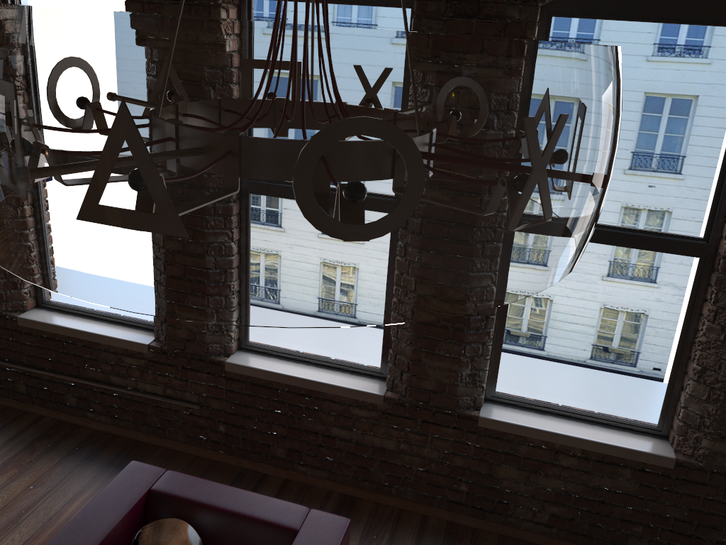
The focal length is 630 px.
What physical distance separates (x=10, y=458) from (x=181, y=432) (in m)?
0.99

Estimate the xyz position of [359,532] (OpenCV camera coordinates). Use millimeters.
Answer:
(-17, 1553, 3377)

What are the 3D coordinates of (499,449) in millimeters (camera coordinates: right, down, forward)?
(718, 1084, 3306)

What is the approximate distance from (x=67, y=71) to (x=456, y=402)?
122 inches

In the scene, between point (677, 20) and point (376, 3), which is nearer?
point (677, 20)

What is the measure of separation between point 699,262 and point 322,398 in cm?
205

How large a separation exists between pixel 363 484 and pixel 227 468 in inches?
33.1

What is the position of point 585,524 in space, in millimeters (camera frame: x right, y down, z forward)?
(1165, 1474, 3293)

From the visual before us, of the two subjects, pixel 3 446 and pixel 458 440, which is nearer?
pixel 458 440

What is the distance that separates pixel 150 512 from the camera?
274 cm

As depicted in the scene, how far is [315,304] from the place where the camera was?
0.51 m

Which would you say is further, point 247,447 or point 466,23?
point 247,447

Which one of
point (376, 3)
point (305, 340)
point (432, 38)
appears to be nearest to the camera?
point (432, 38)

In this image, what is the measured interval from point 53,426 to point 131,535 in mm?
1723

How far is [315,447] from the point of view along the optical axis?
11.9 ft

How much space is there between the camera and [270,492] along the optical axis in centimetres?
362

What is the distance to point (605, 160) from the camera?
632mm

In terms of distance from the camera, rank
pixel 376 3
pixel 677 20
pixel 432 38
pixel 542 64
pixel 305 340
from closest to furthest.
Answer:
1. pixel 432 38
2. pixel 542 64
3. pixel 677 20
4. pixel 376 3
5. pixel 305 340

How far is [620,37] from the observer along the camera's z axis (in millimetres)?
2763

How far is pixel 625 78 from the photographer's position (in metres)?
2.80

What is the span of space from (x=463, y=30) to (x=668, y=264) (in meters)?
1.45

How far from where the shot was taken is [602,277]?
3.07 metres

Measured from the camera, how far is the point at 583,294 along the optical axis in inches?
123
